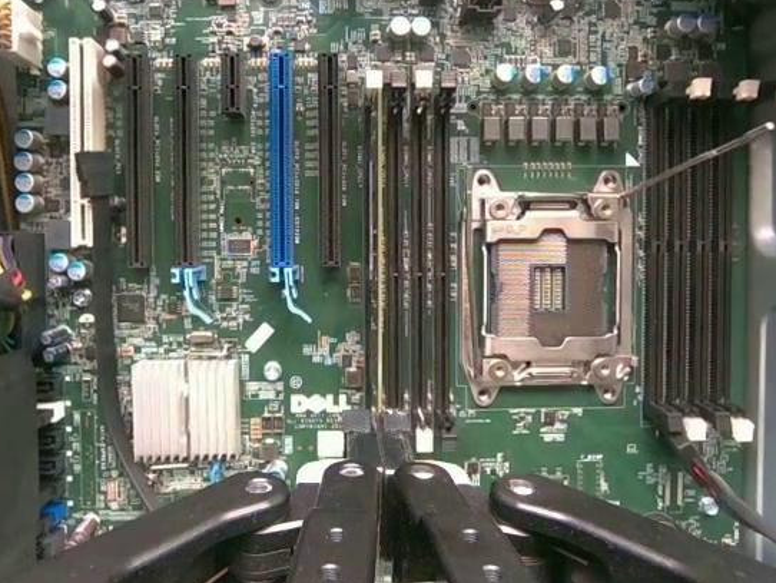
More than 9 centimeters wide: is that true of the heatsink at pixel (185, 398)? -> No
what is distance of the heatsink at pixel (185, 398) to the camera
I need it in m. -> Around 0.243 meters.
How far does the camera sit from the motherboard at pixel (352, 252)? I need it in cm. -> Close to 25.1 centimeters.
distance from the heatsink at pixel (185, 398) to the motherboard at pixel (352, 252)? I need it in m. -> That's roughly 0.096 meters.
